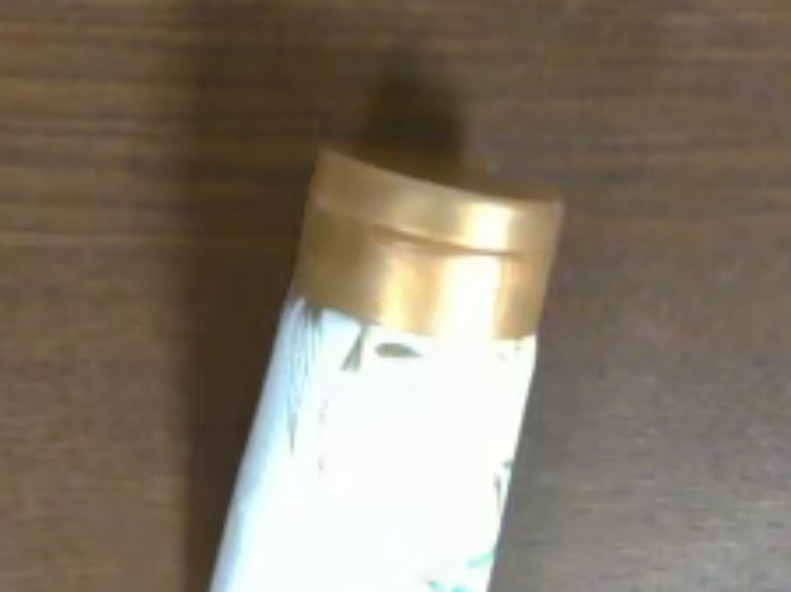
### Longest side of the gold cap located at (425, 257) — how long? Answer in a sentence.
The longest measurement of the gold cap located at (425, 257) is around 4.4 centimeters.

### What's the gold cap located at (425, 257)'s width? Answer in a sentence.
The gold cap located at (425, 257) measures 2.8 centimeters across.

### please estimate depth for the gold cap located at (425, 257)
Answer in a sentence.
In this image, the depth of the gold cap located at (425, 257) is roughly 19.6 centimeters.

